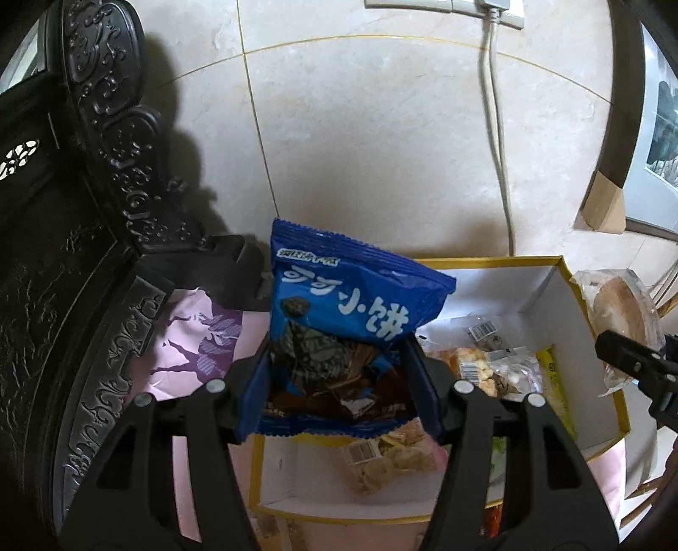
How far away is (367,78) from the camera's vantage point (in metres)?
0.210

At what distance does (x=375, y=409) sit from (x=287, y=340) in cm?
4.6

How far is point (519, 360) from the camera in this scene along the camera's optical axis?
200 millimetres

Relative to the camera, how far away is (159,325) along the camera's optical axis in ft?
1.122

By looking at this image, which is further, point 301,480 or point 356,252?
point 301,480

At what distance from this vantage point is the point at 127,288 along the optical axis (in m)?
0.275

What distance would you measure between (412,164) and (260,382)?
0.276 m

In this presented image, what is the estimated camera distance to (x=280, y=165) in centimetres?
29.2

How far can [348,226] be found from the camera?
0.349 m

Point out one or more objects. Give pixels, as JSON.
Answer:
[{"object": "yellow box", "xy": [593, 449]}]

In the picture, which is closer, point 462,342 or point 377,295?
point 377,295

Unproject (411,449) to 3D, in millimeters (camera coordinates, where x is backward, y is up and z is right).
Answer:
(-199, -171, 70)

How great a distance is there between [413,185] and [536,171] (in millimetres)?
176

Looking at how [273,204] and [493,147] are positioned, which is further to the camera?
[273,204]

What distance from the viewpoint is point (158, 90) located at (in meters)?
0.209

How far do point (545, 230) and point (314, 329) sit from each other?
15.88 inches

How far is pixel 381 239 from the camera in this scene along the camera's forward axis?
359mm

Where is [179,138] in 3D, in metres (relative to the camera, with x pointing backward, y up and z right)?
(-0.263, 0.173, -0.209)
